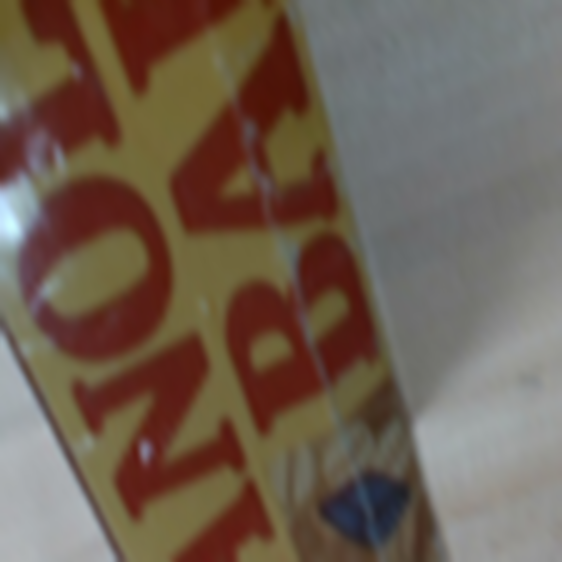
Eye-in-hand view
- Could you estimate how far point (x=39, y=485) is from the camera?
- In this image, the depth of point (x=39, y=485) is roughly 0.226 meters.
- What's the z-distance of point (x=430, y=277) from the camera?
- Point (x=430, y=277) is at a depth of 0.206 meters.
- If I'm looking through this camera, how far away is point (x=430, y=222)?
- Relative to the camera, point (x=430, y=222) sits at a depth of 0.200 meters.
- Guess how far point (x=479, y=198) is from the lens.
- The distance between the lens and point (x=479, y=198) is 0.198 meters.
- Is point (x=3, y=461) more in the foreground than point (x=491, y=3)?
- no
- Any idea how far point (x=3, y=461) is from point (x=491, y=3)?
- The direct distance between point (x=3, y=461) and point (x=491, y=3) works out to 0.164 meters.
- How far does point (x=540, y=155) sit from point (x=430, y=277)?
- The real-world distance between point (x=430, y=277) and point (x=540, y=155) is approximately 0.036 meters.
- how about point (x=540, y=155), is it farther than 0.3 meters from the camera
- no
